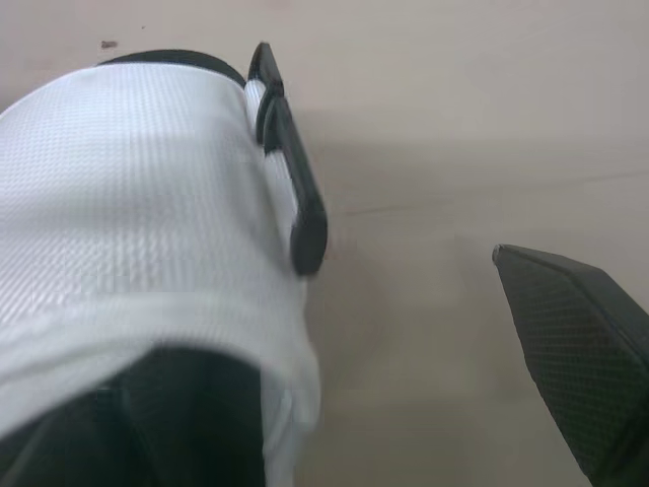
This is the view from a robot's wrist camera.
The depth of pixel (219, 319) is 6.8 cm.
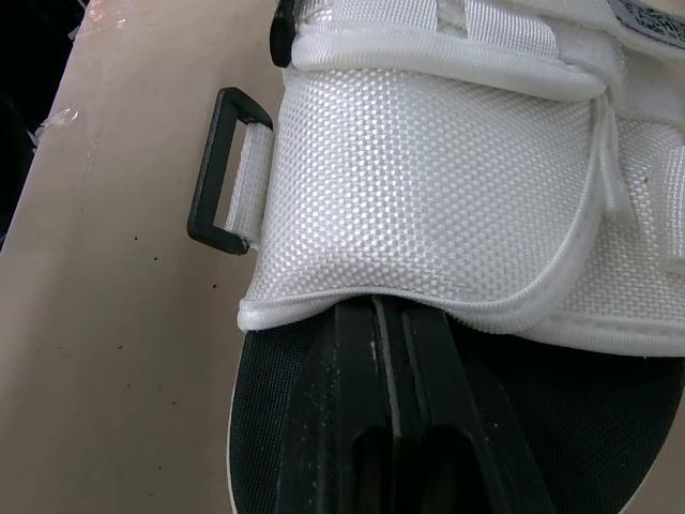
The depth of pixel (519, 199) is 7.9 cm.
